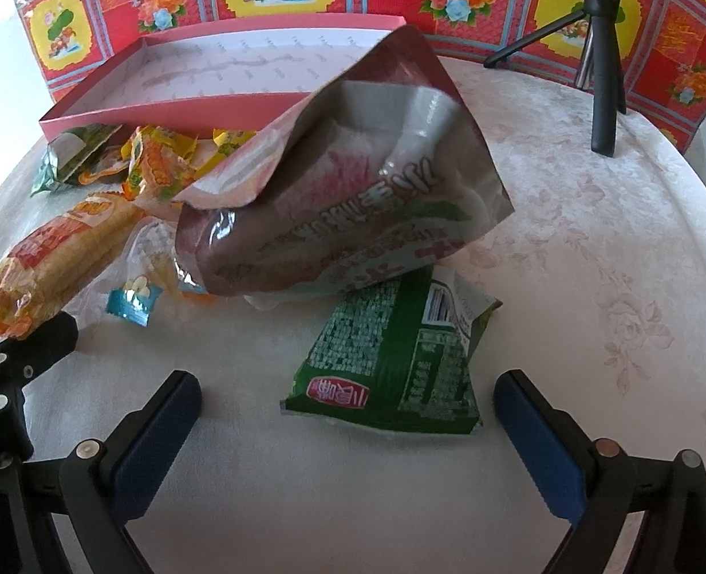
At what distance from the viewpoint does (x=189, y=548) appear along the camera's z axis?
0.266 feet

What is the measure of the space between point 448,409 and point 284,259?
0.197ft

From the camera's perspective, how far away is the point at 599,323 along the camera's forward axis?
12.6 centimetres

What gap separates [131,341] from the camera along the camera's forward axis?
11.8 centimetres

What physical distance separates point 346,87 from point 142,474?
0.097 m

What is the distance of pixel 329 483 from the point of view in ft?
0.320

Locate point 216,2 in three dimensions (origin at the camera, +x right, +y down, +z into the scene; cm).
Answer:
(-13.1, -27.0, 23.5)

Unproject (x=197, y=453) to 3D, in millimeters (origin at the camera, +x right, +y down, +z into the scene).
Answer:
(-51, 56, 99)

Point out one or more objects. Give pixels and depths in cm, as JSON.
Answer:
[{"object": "long orange-yellow packet", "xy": [56, 260], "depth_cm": 8.2}, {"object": "shallow pink box", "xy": [233, 109], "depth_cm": 16.5}, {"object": "black tripod", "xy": [600, 60], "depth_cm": 17.0}, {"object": "green packet", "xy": [399, 364], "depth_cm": 9.0}, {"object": "big pink bag", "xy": [348, 197], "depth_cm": 5.6}]

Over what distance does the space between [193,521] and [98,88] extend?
1.138ft

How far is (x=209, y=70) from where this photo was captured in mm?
242

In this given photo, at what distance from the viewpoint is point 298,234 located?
0.066m

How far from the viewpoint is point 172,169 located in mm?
132

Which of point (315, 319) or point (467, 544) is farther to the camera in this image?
point (315, 319)

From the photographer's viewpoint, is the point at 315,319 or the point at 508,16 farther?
the point at 508,16

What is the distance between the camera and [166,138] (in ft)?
0.537

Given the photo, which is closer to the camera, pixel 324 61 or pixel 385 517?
pixel 385 517

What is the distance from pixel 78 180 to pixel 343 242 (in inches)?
7.57
